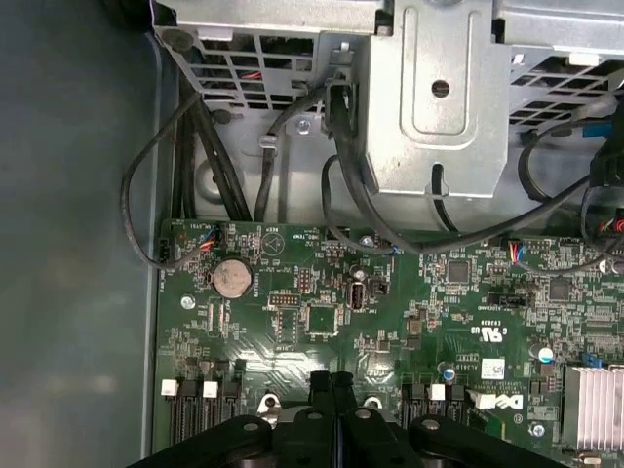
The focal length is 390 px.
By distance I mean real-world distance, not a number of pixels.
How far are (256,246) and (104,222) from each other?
78 mm

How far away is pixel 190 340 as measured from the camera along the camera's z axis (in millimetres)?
207

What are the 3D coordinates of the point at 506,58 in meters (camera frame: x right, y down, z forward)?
(0.067, -0.061, 0.130)

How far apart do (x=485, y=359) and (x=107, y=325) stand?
0.19 metres

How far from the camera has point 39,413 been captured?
114mm

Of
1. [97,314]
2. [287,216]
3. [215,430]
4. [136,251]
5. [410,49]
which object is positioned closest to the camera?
[215,430]

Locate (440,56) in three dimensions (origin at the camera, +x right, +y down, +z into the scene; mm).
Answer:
(44, -61, 128)

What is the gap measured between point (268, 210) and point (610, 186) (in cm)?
16.4

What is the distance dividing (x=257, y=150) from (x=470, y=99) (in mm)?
128

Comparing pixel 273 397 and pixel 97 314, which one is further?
pixel 273 397

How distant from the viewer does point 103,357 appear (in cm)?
15.5

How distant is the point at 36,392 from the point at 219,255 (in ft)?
0.35

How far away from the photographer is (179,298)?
207 mm

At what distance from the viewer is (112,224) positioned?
0.517ft

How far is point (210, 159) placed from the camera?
8.44 inches

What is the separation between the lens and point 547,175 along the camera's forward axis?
22.8 centimetres

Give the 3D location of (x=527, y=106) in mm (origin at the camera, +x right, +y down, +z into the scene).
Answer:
(108, -65, 189)

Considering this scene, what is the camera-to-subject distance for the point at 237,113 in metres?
0.22

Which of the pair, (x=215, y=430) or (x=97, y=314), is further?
(x=97, y=314)

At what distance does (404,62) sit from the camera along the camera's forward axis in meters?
0.13

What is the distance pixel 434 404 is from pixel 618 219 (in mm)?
142

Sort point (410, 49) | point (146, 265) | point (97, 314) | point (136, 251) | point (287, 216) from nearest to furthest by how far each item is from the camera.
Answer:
point (410, 49)
point (97, 314)
point (136, 251)
point (146, 265)
point (287, 216)

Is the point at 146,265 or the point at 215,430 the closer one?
the point at 215,430
